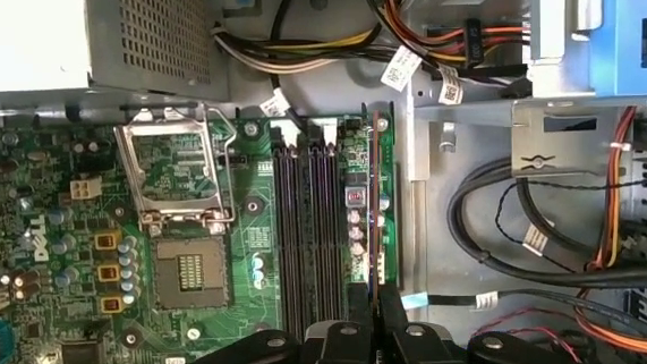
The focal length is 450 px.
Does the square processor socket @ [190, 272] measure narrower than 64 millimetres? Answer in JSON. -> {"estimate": true}
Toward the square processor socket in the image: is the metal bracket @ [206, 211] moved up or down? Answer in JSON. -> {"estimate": "down"}
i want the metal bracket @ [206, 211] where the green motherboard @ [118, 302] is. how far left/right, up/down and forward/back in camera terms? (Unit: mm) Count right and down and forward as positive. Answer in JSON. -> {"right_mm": -52, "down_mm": 52, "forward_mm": 5}
